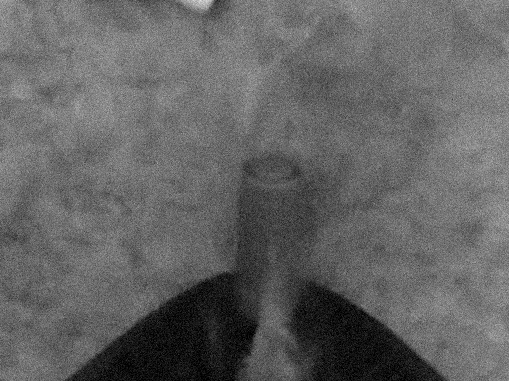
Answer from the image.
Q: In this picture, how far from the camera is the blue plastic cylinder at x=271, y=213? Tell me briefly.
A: In camera coordinates, the blue plastic cylinder at x=271, y=213 has a depth of 10.8 cm.
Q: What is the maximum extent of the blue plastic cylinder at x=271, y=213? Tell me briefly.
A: Along its longest axis, the blue plastic cylinder at x=271, y=213 measures 2.2 cm.
